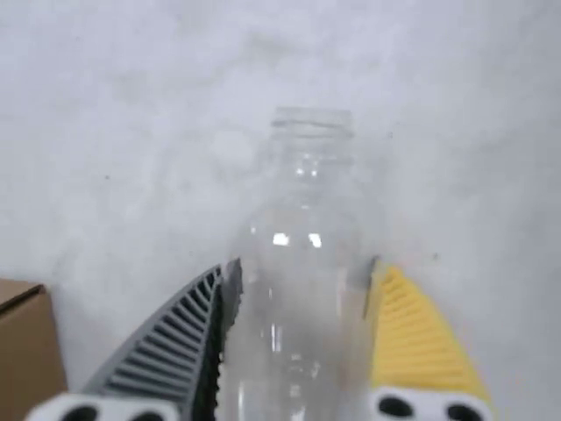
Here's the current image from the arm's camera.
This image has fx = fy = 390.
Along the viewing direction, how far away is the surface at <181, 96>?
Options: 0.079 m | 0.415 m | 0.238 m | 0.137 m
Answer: 0.137 m
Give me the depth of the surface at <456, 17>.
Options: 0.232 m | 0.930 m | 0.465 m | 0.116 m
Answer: 0.116 m
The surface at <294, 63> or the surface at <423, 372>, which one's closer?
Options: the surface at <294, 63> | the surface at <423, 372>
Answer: the surface at <423, 372>
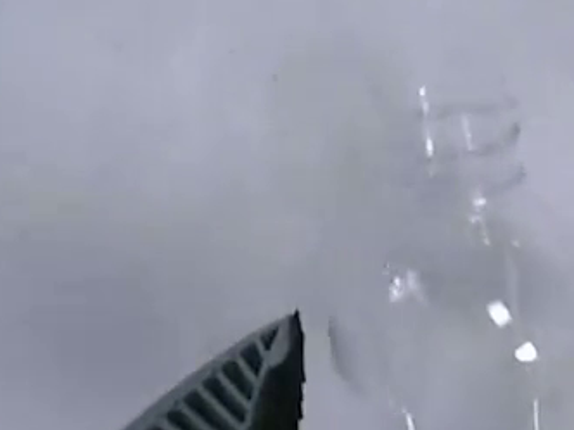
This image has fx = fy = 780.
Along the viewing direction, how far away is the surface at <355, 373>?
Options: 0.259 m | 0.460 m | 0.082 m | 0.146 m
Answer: 0.146 m
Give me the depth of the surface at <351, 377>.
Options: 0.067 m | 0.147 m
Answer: 0.147 m
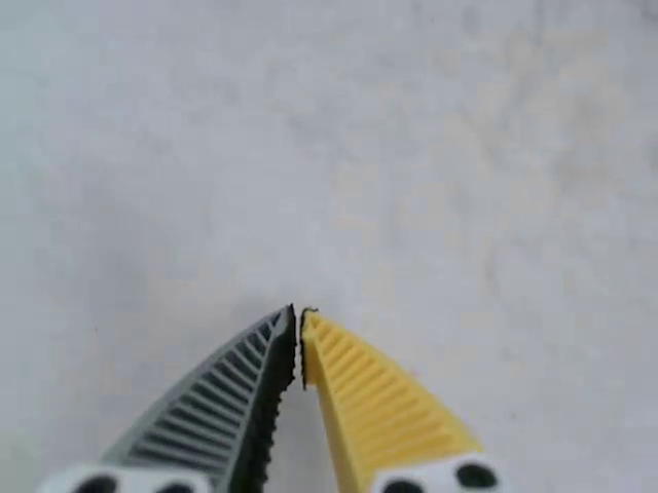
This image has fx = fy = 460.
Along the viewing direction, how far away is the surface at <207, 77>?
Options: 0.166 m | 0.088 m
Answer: 0.166 m
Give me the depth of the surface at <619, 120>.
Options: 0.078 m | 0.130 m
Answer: 0.130 m
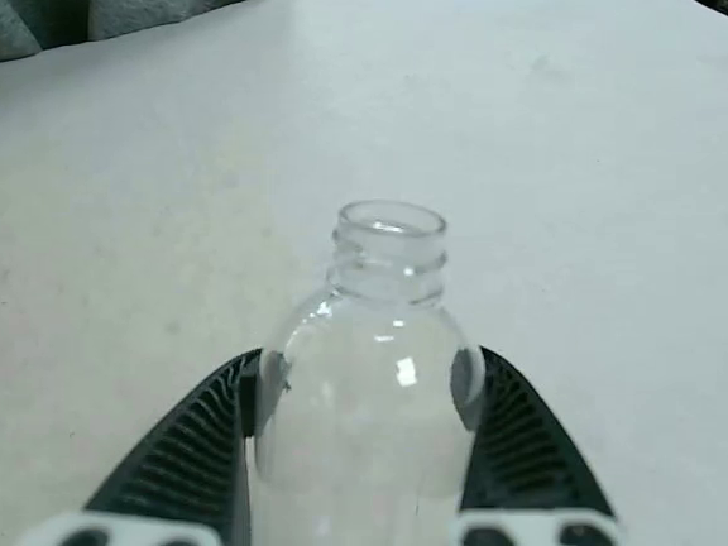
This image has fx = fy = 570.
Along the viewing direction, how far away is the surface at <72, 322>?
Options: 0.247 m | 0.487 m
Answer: 0.247 m
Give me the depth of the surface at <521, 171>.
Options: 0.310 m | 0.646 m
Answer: 0.310 m
